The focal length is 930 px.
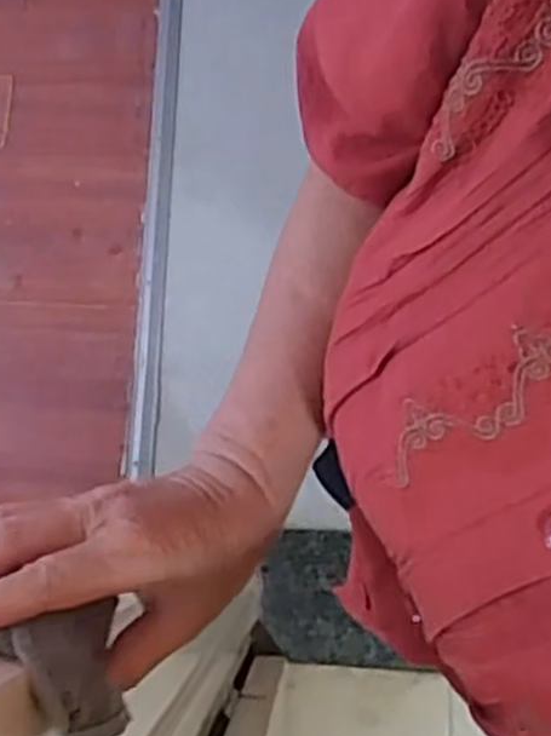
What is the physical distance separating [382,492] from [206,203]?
1.096m

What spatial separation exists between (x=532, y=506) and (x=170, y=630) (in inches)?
6.58

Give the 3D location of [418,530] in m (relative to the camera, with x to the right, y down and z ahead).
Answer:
(0.053, 0.059, 0.364)

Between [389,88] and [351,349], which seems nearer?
[389,88]

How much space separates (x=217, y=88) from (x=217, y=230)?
0.771 feet

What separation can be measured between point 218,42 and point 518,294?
1255mm

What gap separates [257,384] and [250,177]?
1060 millimetres

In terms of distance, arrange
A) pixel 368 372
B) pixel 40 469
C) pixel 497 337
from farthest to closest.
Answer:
pixel 40 469, pixel 368 372, pixel 497 337

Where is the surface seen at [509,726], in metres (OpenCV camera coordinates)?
(0.082, 0.124, 0.359)

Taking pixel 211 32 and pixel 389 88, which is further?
pixel 211 32

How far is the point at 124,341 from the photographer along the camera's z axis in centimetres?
140.2

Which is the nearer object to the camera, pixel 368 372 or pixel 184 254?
pixel 368 372

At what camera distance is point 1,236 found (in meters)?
1.426

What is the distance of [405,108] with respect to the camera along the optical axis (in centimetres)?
32.7

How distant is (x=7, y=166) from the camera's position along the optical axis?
143.5 cm

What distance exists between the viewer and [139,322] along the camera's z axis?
1.382 m

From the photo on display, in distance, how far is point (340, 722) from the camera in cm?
132.3

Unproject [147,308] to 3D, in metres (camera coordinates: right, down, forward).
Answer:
(-0.192, -0.091, 1.386)

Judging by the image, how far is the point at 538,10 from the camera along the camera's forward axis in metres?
0.255

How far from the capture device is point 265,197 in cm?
146.3

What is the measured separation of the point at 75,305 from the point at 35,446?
0.214 m

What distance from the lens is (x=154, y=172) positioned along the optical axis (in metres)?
1.396

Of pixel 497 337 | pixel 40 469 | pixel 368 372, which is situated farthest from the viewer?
pixel 40 469
